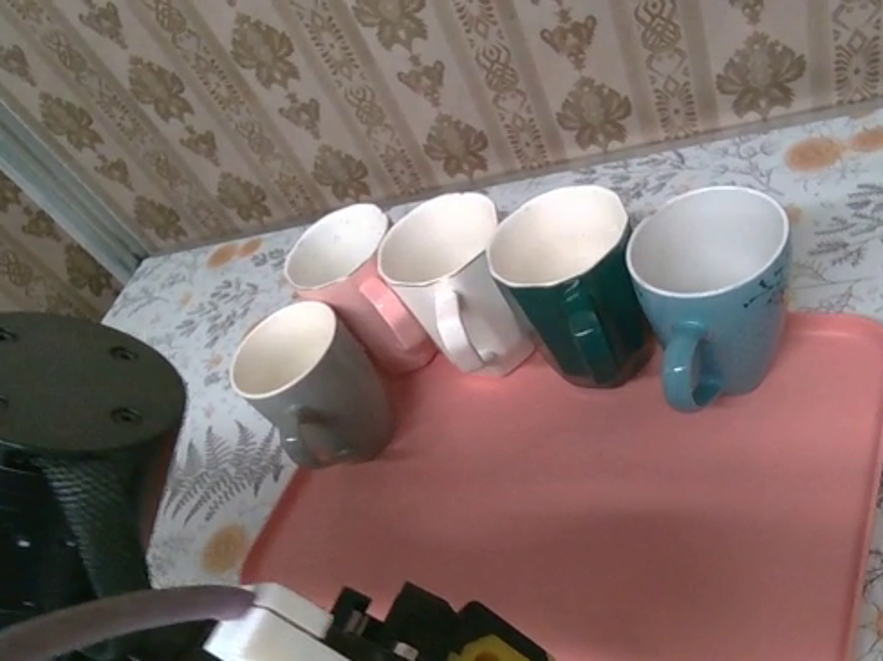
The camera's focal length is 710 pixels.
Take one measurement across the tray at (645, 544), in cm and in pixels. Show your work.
True span ≈ 32.5 cm
Edges: (363, 465), (867, 552)
Apparent span = √((867 − 363)² + (552 − 465)²) = 511 px
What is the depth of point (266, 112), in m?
0.705
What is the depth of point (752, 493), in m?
0.385
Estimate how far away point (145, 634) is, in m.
0.199
